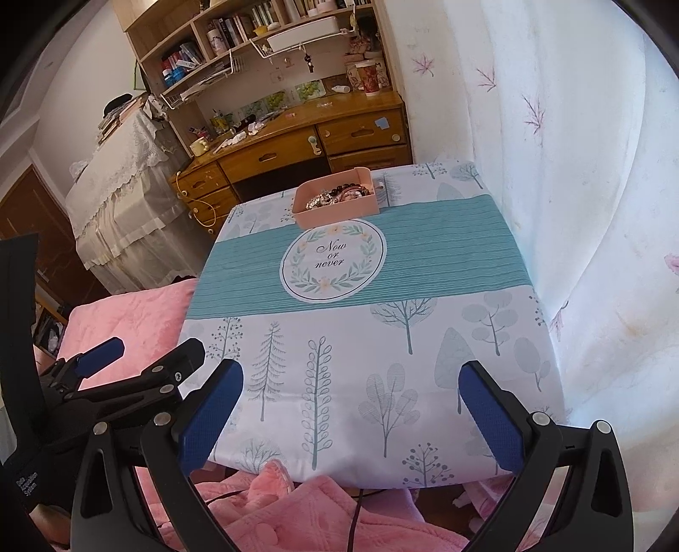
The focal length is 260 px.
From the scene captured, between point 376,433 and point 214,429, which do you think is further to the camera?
point 376,433

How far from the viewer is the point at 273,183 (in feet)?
3.746

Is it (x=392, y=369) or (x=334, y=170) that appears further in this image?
(x=334, y=170)

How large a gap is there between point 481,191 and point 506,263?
0.678 ft

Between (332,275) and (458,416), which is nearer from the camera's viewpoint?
(458,416)

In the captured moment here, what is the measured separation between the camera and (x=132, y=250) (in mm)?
1361

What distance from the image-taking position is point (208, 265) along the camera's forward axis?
0.588m

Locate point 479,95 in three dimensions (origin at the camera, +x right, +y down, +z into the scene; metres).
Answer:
(0.243, -0.364, 0.338)

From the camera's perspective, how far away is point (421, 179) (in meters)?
0.563

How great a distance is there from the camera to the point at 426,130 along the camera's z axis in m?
0.613

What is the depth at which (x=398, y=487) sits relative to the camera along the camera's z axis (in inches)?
9.68

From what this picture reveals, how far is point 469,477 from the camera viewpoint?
0.228m

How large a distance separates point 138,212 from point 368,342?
5.173 ft

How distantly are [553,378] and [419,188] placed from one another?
465 mm

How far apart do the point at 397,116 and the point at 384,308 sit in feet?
2.754

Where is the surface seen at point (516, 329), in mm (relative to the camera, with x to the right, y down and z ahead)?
(240, 55, 316)

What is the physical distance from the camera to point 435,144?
63.8 cm

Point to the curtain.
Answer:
(572, 169)
